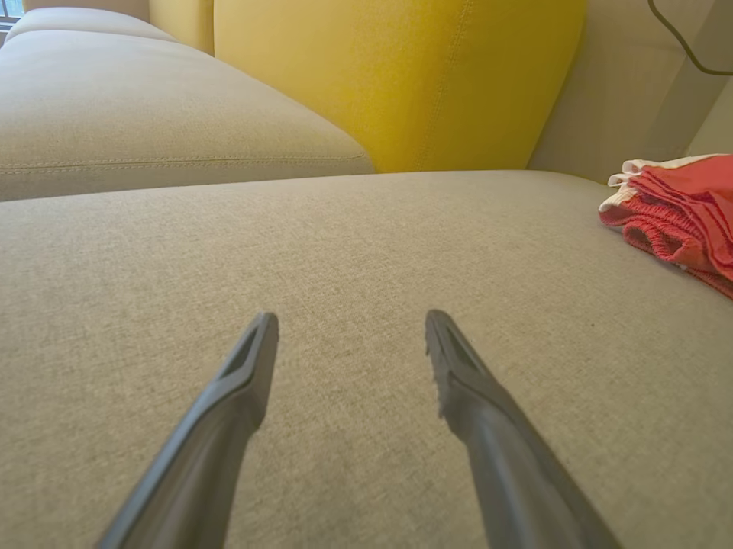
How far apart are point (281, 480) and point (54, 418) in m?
0.07

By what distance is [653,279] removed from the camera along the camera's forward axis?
272 mm

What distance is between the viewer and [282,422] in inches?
4.61

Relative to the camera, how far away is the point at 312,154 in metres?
0.54

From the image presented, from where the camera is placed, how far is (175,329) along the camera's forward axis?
141 mm

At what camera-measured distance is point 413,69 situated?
22.52 inches

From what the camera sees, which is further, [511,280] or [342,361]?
[511,280]

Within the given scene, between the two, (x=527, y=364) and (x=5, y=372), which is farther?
(x=527, y=364)

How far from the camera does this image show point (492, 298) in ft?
0.67

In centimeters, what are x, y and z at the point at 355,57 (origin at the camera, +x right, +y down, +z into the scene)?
(-1.9, -38.4, 67.0)

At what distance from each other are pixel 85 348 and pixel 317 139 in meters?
0.49

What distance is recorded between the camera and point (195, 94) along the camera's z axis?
22.04 inches

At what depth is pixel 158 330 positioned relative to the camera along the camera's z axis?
0.14 m

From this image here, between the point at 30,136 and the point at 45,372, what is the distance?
0.39 m

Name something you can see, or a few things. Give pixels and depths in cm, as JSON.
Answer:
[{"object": "yellow back cushion", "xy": [395, 75], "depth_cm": 60.1}, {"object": "garment", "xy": [723, 222], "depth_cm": 28.5}]

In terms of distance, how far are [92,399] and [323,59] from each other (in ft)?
2.61

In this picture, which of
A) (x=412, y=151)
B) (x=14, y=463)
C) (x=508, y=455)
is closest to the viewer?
(x=508, y=455)

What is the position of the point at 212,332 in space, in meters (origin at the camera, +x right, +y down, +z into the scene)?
(-0.060, 0.023, 0.143)
